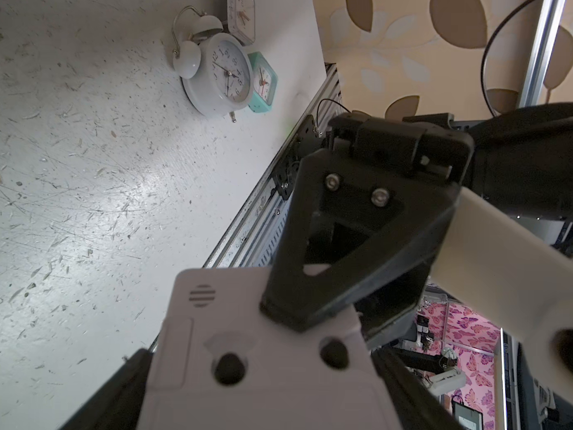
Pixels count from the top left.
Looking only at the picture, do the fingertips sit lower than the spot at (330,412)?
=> no
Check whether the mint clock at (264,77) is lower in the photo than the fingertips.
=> no
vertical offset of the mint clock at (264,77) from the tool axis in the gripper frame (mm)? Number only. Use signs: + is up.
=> 63
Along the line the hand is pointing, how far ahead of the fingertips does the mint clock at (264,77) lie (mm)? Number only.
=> 395
